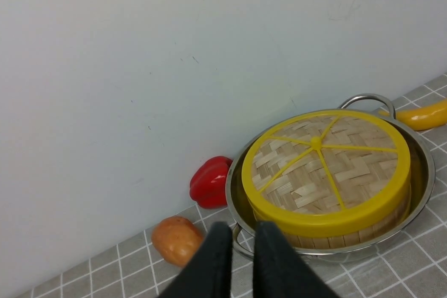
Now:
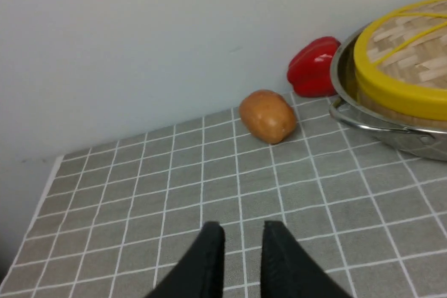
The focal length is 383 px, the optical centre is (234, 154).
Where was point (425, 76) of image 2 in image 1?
[299, 202]
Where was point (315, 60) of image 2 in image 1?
[212, 182]
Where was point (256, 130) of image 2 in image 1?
[170, 260]
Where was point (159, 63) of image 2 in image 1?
[64, 209]
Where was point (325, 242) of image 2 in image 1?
out of view
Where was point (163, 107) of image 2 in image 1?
[75, 245]
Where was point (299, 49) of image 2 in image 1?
[195, 168]
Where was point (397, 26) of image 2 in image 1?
[271, 152]
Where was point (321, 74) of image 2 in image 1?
[218, 192]
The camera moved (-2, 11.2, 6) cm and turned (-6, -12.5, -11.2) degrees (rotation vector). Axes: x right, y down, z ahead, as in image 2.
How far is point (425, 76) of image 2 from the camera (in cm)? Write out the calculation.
In image 1: (299, 202)
Lens distortion: small
Without the rotation = (299, 202) rotated by (6, 12.5, 11.2) degrees = (381, 184)
Disparity in y = 184 - 76 = 108 px
Pixels from centre = 184 - 154 = 30 px
Depth = (focal length * move down - pixels from centre * move ahead) / disparity = (383 * 11.2 - 30 * 6) / 108 = (4289.6 - 180) / 108 = 4109.6 / 108 = 38.1 cm
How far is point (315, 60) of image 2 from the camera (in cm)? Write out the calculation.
In image 1: (212, 182)
Lens distortion: small
Without the rotation = (212, 182) rotated by (6, 12.5, 11.2) degrees = (294, 145)
Disparity in y = 145 - 60 = 85 px
Pixels from centre = 145 - 154 = -9 px
Depth = (focal length * move down - pixels from centre * move ahead) / disparity = (383 * 11.2 - (-9) * 6) / 85 = (4289.6 - (-54)) / 85 = 4343.6 / 85 = 51.1 cm
